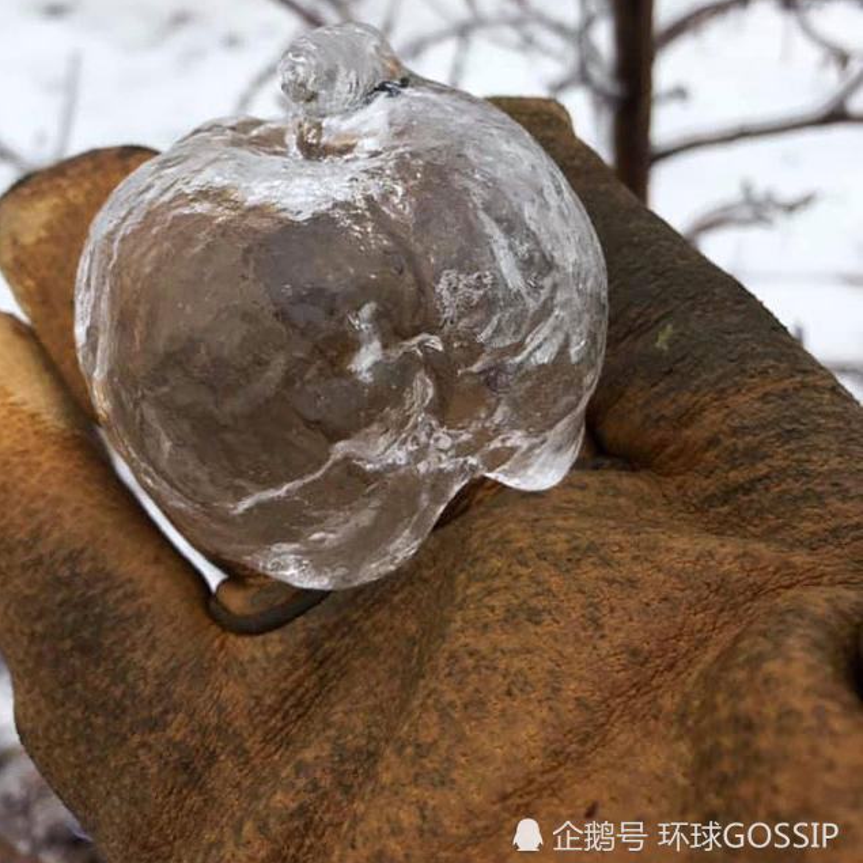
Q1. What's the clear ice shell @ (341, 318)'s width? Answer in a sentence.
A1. The true width of the clear ice shell @ (341, 318) is 2.9 inches.

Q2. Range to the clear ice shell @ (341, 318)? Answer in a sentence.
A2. The camera is separated from the clear ice shell @ (341, 318) by 8.2 inches.

